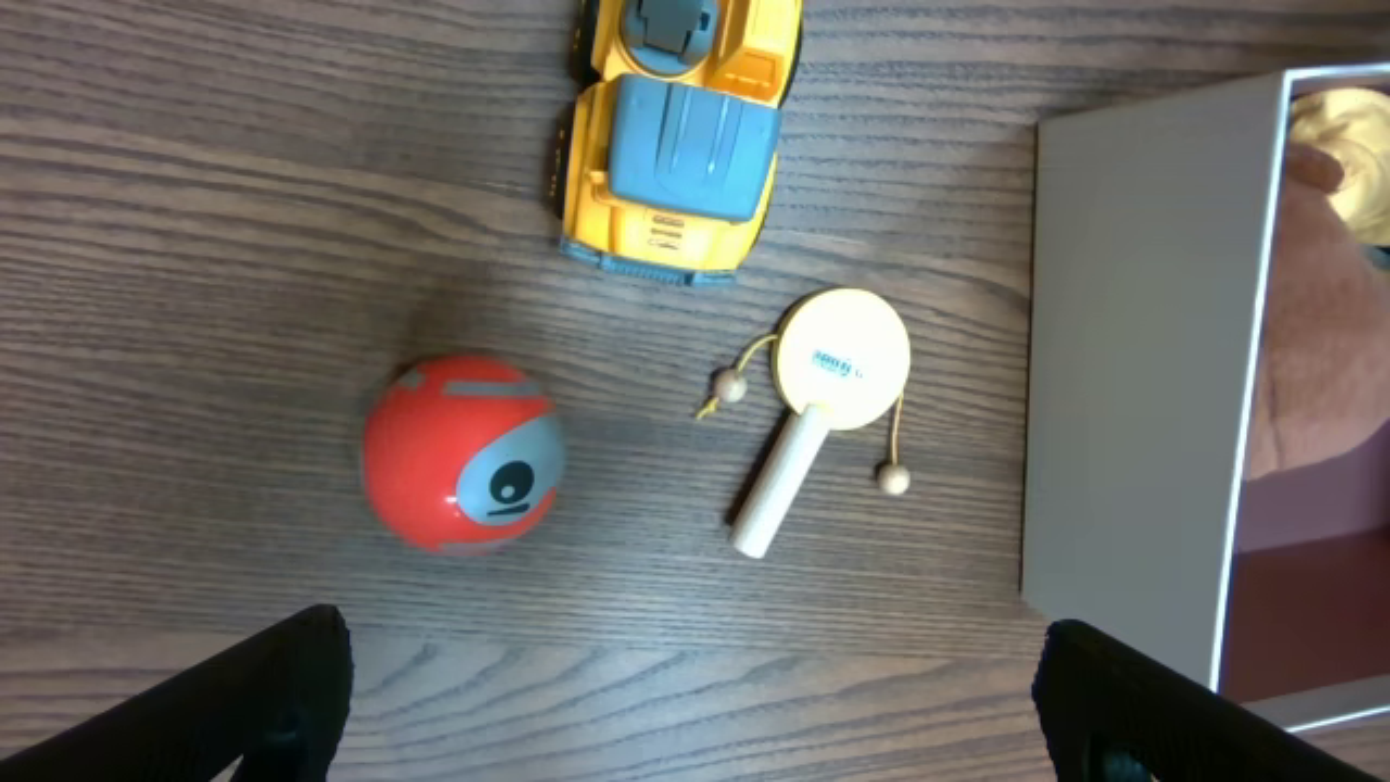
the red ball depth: 19 cm
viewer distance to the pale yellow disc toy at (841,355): 25 cm
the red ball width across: 5 cm
